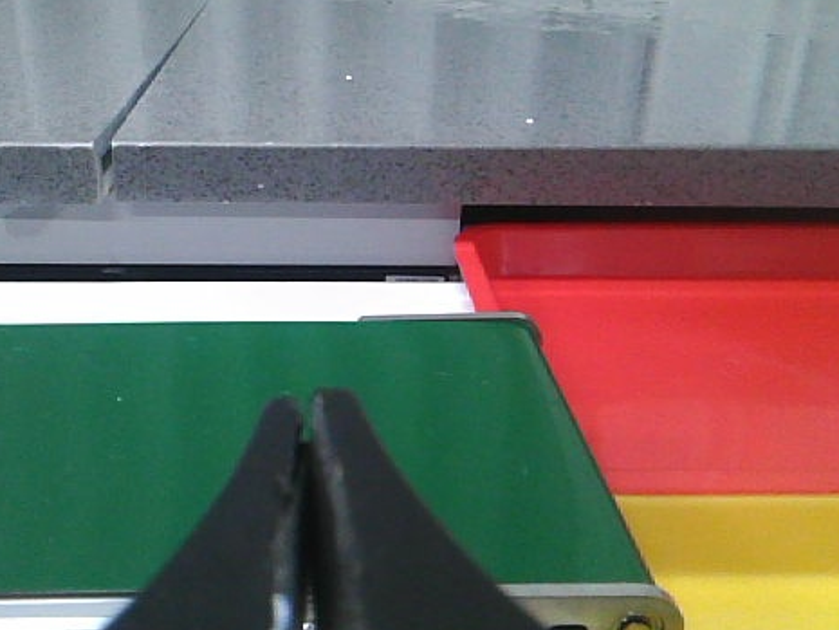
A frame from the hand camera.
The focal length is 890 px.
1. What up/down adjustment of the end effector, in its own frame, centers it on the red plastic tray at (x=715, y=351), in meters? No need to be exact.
Down 0.17 meters.
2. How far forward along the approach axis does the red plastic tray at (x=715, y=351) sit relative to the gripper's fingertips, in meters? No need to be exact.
About 0.34 meters.
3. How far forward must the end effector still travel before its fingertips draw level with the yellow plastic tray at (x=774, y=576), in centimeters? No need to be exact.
About 17 centimeters.
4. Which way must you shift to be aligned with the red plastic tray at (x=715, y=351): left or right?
Right.
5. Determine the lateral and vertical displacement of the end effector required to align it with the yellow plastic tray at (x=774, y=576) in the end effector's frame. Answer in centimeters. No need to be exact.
Right 17 centimeters and down 17 centimeters.
